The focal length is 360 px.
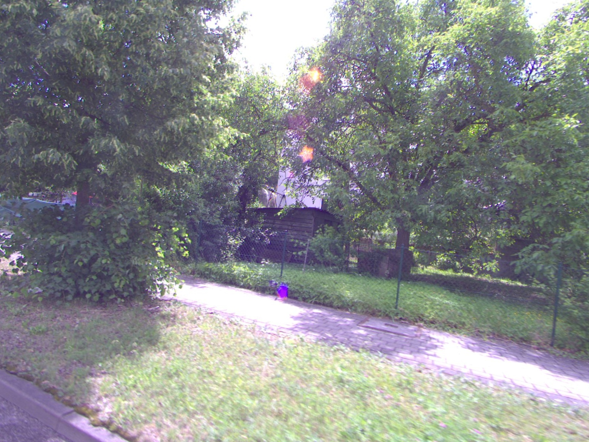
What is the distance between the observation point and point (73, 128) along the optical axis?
432 centimetres

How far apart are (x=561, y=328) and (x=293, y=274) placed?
5461 millimetres

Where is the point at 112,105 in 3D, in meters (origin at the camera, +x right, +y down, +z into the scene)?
(-2.35, -1.44, 4.64)

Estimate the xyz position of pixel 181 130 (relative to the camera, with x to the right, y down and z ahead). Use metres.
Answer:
(-1.49, -1.14, 4.75)

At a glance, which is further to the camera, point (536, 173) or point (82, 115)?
point (536, 173)

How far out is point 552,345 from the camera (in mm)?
5732

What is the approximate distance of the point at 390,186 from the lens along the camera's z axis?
9668 millimetres

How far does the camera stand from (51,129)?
452 cm

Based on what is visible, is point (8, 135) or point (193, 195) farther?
point (193, 195)

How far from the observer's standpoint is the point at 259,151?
12993 millimetres

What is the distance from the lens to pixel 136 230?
5391mm

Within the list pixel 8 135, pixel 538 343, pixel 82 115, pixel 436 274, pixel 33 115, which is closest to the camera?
pixel 8 135

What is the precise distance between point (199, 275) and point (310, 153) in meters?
5.54

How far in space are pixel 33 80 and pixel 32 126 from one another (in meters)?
0.92

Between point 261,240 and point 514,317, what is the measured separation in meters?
8.54

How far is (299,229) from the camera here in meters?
15.2

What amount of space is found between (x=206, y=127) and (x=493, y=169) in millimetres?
7494

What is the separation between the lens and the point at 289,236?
15.5m

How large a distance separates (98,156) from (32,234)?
52.3 inches

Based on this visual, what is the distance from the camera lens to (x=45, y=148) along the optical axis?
424cm

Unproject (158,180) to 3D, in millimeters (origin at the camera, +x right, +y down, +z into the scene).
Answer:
(-2140, -605, 5626)

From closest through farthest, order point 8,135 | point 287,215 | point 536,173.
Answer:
point 8,135, point 536,173, point 287,215

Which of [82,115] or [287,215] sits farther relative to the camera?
[287,215]
